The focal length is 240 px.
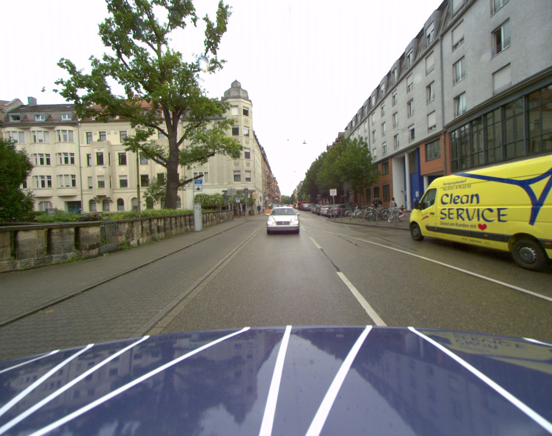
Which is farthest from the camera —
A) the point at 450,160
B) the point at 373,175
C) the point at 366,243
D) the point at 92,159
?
the point at 92,159

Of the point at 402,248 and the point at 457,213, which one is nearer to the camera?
the point at 457,213

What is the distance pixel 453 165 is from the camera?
60.5ft

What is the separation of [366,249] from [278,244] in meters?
3.51

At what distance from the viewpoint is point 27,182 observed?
40.9 ft

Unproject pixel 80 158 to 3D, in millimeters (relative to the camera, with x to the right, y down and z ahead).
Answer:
(-30944, -9540, 39424)

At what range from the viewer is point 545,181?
444cm

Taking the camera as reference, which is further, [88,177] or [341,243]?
[88,177]

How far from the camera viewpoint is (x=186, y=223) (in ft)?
46.8

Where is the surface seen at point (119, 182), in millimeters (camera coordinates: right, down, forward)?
(-24926, -5676, 39455)

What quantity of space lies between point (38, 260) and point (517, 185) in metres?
11.7

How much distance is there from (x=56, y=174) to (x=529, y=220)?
5370cm

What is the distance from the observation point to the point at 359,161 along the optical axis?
3029 cm

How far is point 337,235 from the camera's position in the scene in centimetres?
1253

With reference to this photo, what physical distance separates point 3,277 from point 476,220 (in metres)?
11.8

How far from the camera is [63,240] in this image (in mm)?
6841

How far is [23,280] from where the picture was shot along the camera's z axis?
6.00 m

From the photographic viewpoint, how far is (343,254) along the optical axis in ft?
25.3

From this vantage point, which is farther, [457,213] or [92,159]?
[92,159]

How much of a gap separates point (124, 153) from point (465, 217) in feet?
149

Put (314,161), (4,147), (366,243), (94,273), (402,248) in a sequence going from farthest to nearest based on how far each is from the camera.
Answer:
(314,161), (4,147), (366,243), (402,248), (94,273)

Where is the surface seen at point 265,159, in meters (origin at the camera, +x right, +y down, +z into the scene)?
(-2.88, -17.17, 69.63)

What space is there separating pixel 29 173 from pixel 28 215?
205cm
